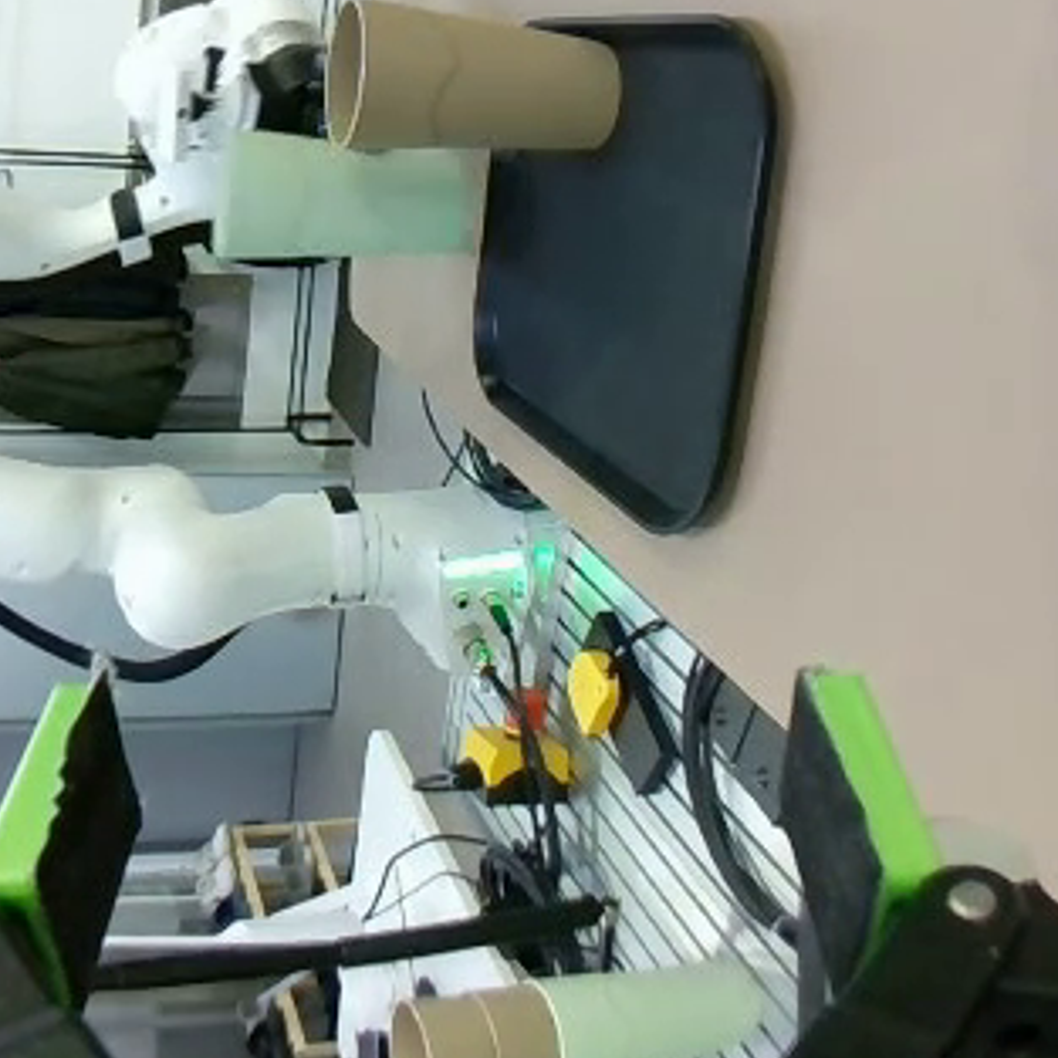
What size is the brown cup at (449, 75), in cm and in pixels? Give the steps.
Actual span ≈ 16.7 cm
Opposite edges: (329, 73), (616, 78)
Span in the image = √((616 − 329)² + (78 − 73)²) = 287 px
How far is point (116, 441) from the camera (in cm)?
439.1
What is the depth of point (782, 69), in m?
0.54
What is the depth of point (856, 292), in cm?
48.8
